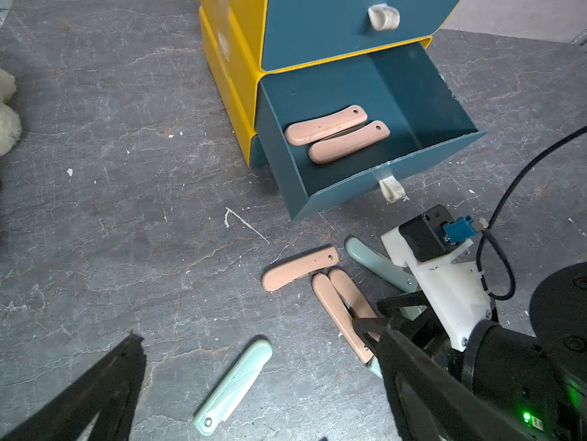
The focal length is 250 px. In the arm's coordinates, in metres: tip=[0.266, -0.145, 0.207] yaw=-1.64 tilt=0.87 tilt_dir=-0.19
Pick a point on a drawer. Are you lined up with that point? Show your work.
Drawer: pixel (312, 31)
Where the gripper would land if it went straight down: (239, 332)
Offset right in the picture ≈ 0.038 m
Offset up in the picture ≈ 0.192 m
Picture right, in the arm's axes = (cos(yaw), sin(yaw)) = (cos(-1.64), sin(-1.64)) = (-0.069, -0.998)
Picture up, in the arm's axes = (-sin(yaw), cos(yaw)) = (0.998, -0.069)
Move = offset right * picture right + offset up * picture up = 0.038 * (-0.069, -0.998) + 0.192 * (0.998, -0.069) = (0.189, -0.051) m
Goal = tip + move = (0.266, -0.145) + (0.189, -0.051) = (0.455, -0.196) m
Length of the move = sqrt(0.189^2 + (-0.051)^2) = 0.196 m
Lined up (within 0.02 m)? 0.196 >= 0.02, so no
